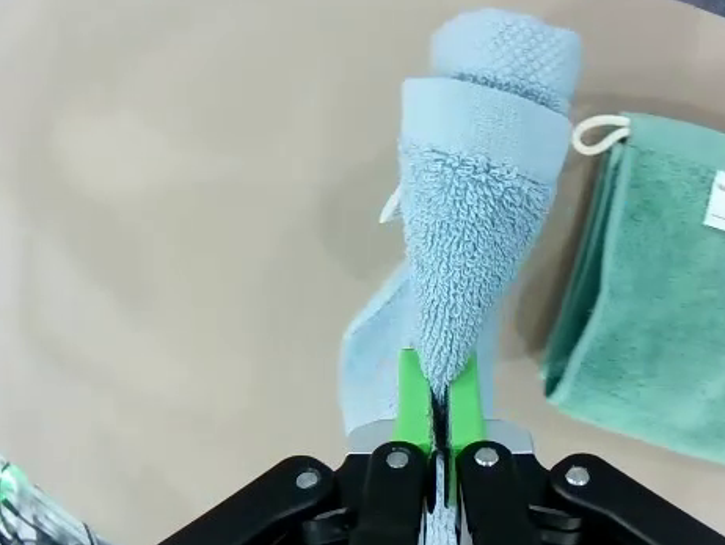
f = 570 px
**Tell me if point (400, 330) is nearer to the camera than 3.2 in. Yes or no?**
No

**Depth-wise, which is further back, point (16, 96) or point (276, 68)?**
Point (16, 96)

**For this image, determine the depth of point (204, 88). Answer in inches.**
15.2 in

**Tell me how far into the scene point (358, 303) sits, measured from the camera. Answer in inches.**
14.6 in

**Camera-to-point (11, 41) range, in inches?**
18.1 in

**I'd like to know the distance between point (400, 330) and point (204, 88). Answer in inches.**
12.2 in

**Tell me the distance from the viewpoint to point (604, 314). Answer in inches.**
11.5 in

